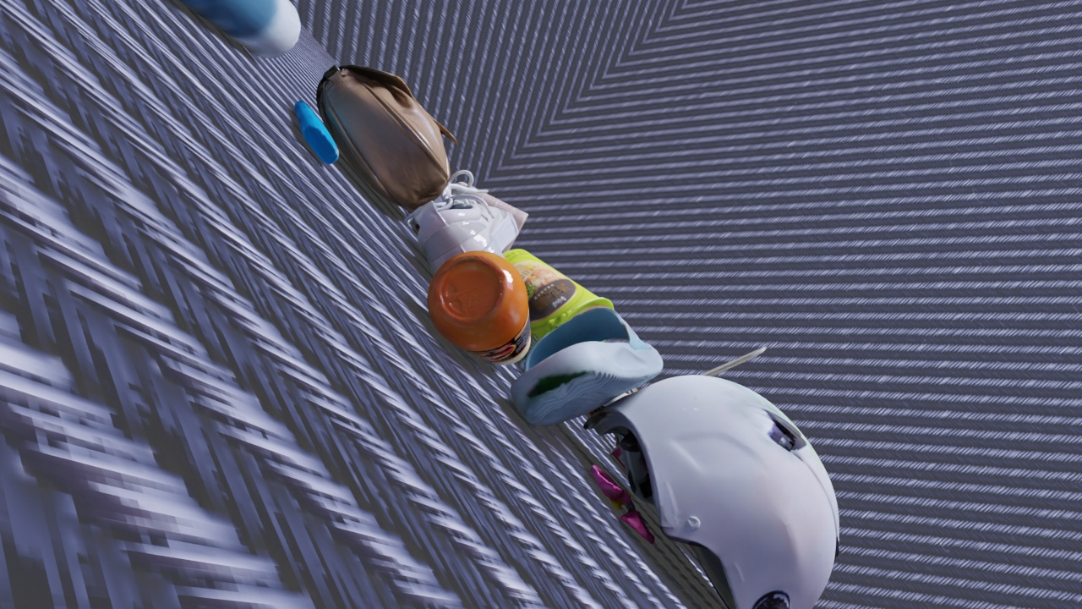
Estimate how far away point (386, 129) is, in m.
0.75
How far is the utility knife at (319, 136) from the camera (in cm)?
67.8
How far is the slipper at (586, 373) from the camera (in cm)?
63.0
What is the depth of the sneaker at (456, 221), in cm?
75.7
